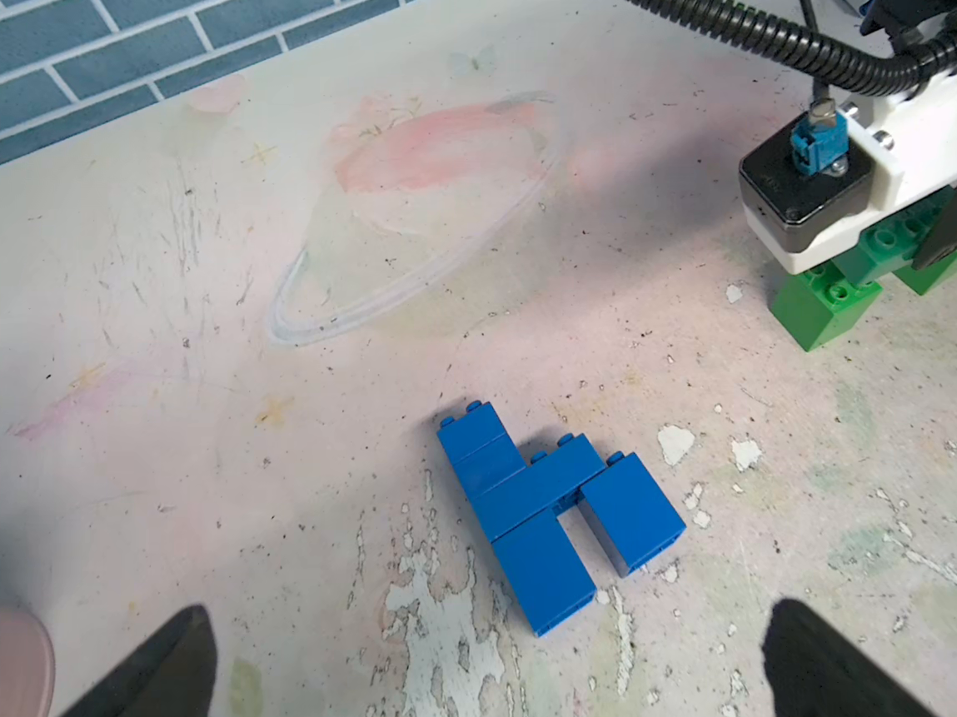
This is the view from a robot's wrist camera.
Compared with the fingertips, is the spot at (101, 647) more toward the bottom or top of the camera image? The spot at (101, 647) is closer to the bottom edge than the fingertips.
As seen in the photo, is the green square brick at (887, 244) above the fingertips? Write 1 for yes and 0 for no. 1.
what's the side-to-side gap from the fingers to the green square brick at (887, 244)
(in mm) 176 mm to the right, roughly.
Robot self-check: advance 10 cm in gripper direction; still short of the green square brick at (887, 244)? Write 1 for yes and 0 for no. 1
